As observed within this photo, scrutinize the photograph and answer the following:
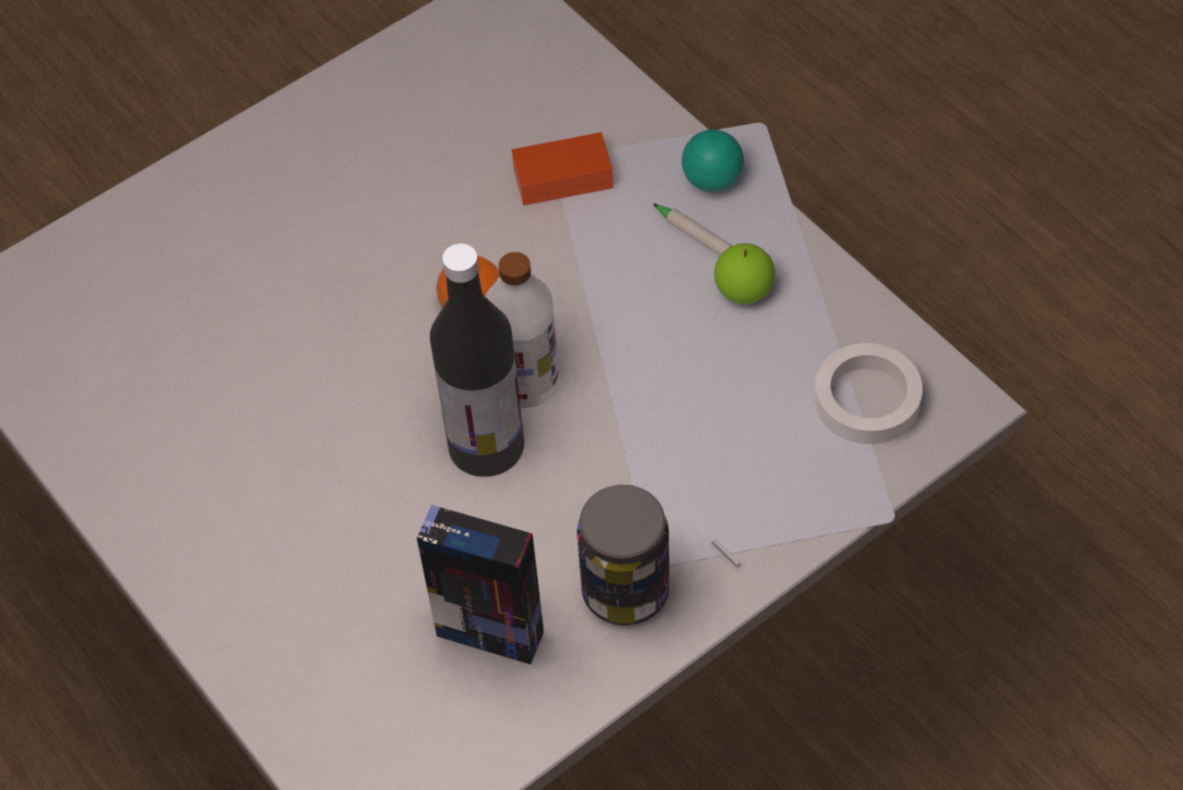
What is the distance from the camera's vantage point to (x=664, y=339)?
214.9 cm

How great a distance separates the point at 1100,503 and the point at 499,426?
104.3 centimetres

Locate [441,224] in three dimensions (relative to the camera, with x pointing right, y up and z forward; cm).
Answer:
(-16.1, 18.2, 224.6)

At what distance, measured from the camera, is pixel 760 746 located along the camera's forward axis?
2545 millimetres

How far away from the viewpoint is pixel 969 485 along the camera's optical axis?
2.743 metres

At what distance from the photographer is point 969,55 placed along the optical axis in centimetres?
316.9

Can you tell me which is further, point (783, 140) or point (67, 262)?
point (783, 140)

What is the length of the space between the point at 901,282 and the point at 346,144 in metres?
0.944

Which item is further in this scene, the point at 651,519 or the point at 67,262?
the point at 67,262

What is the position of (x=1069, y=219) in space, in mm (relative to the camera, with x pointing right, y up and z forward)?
(680, 249, 2985)

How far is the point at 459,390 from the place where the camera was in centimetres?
194.4

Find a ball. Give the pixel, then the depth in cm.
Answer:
(713, 160), 220.5 cm

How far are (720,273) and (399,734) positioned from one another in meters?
0.578

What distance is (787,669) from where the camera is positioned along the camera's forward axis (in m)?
2.602

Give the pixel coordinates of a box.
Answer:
(562, 168)

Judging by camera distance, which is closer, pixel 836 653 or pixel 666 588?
pixel 666 588

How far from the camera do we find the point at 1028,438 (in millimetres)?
2780

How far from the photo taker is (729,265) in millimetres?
2132

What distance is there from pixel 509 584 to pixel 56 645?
1.040 metres
